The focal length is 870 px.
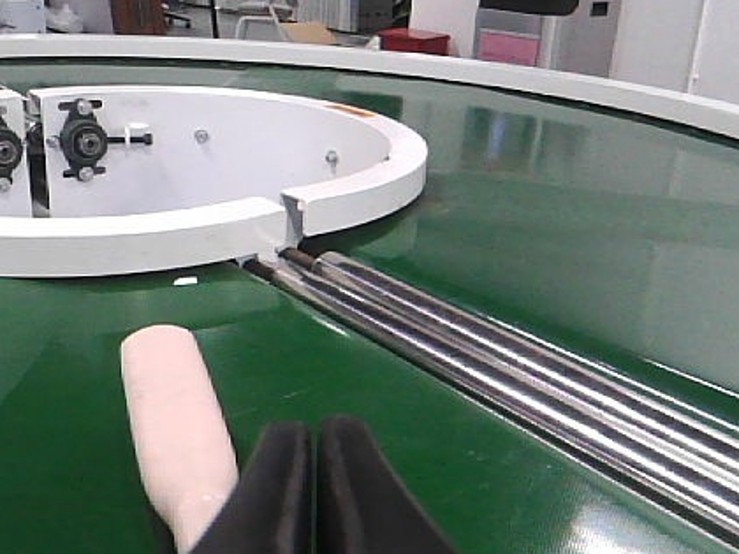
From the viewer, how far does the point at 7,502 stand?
1.277ft

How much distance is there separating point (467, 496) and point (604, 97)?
1112 millimetres

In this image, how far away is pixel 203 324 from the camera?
0.573 meters

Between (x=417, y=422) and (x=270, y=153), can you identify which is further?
(x=270, y=153)

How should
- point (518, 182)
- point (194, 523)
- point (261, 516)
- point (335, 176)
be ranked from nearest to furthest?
point (261, 516) < point (194, 523) < point (518, 182) < point (335, 176)

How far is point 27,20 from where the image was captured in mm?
1921

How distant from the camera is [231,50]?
168.1cm

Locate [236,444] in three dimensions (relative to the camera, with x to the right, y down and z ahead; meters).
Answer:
(-0.068, 0.087, 0.447)

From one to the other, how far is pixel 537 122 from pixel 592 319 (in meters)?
0.698

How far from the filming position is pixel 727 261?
76.5 cm

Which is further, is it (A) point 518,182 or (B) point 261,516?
(A) point 518,182

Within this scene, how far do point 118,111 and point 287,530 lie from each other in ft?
3.628

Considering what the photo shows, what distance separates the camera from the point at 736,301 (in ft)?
2.238

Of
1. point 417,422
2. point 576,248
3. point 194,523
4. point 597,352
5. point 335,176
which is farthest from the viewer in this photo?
point 335,176

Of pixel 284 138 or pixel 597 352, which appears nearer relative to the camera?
pixel 597 352

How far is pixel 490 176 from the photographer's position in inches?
38.81

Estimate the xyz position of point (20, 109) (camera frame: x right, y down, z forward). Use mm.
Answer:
(-424, -204, 1034)

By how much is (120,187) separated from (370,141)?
369mm

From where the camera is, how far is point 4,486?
400 mm

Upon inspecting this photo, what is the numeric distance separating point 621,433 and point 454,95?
1.034m

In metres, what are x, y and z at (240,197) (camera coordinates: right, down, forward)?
(-0.170, -0.105, 1.141)

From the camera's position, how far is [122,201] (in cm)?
115.0

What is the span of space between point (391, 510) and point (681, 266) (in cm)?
70.3
